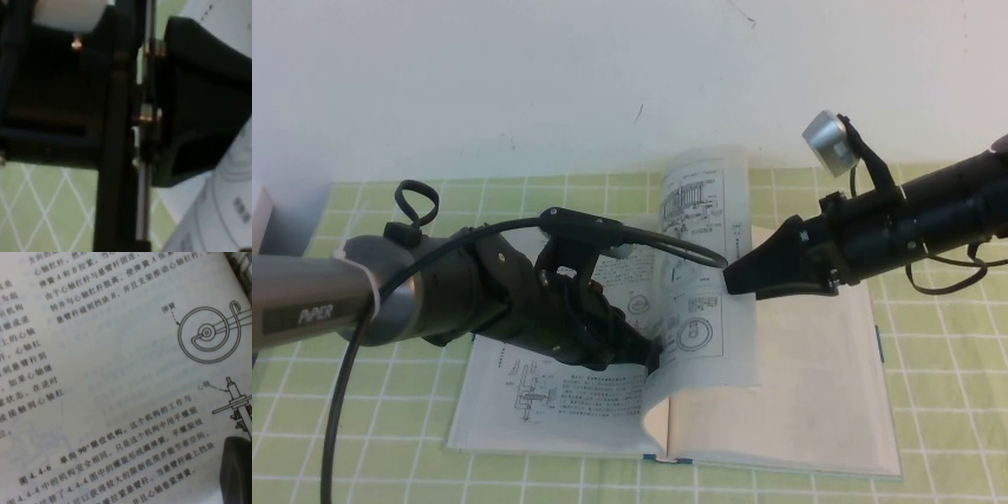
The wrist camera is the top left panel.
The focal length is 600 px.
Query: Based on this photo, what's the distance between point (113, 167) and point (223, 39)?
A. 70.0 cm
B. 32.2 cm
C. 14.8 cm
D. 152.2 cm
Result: C. 14.8 cm
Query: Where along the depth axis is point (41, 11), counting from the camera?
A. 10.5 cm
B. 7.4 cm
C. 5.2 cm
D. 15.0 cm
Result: D. 15.0 cm
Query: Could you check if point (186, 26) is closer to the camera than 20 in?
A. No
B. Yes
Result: B. Yes
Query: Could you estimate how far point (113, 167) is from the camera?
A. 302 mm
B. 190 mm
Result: B. 190 mm
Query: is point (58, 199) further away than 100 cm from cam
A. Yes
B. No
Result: B. No
